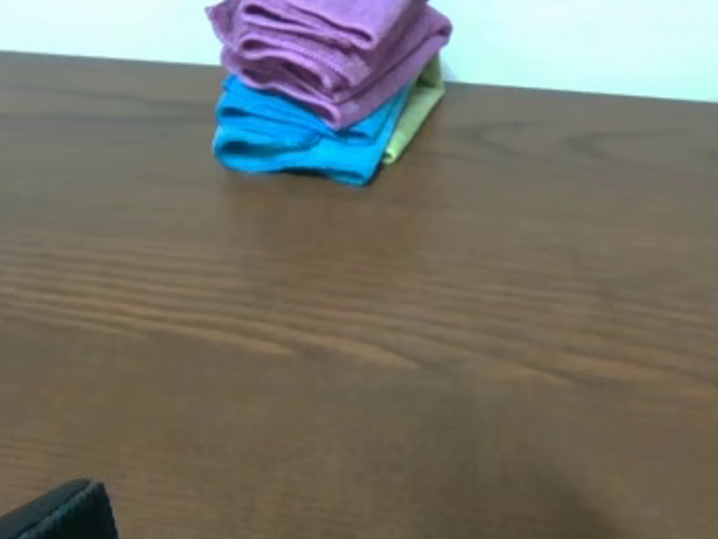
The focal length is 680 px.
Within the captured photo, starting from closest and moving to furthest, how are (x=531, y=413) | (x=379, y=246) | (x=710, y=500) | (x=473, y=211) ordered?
(x=710, y=500)
(x=531, y=413)
(x=379, y=246)
(x=473, y=211)

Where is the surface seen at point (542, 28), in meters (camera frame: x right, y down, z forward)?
(0.162, -0.212, 0.585)

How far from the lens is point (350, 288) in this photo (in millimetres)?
378

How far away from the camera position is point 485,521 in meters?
0.261

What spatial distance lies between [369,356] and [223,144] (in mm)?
208

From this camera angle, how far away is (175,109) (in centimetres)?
56.3

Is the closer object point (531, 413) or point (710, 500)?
point (710, 500)

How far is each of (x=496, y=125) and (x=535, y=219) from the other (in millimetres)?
133

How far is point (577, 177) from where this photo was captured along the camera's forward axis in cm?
46.6

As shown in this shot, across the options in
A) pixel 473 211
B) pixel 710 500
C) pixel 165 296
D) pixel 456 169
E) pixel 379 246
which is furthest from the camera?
pixel 456 169

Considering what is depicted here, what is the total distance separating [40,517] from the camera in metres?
0.083

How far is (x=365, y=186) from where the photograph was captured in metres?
0.462

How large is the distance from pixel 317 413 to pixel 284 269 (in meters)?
0.110

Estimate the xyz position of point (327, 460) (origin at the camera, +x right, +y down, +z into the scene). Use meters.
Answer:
(-0.013, 0.081, 0.287)

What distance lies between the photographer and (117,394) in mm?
323

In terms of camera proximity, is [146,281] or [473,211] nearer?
[146,281]

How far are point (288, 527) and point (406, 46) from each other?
0.325m

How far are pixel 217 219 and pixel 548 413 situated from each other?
0.241 m

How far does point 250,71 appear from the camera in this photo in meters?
0.441

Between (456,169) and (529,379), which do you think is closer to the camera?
(529,379)

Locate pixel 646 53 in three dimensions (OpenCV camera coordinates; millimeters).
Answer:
(253, -191, 576)

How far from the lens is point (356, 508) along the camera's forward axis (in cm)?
27.0

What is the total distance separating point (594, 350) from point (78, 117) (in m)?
0.437
